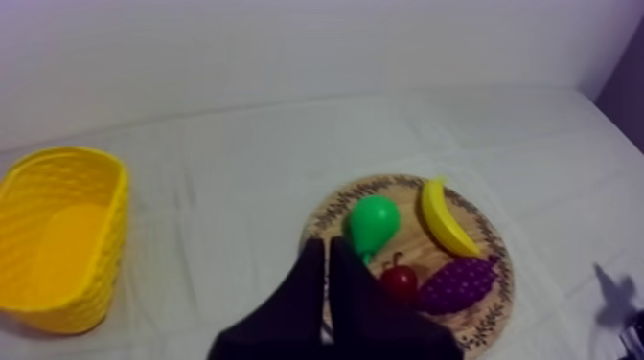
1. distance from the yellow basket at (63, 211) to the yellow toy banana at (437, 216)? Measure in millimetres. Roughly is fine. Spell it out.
Five hundred sixty-eight millimetres
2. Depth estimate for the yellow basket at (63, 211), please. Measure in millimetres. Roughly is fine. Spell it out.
Four hundred fifty-eight millimetres
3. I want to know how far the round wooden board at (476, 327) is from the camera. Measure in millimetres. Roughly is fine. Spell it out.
Four hundred fifty-three millimetres
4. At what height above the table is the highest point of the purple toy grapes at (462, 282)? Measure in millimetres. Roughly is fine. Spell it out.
Forty-nine millimetres
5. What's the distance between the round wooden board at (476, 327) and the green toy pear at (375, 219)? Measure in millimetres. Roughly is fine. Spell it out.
Two hundred twelve millimetres
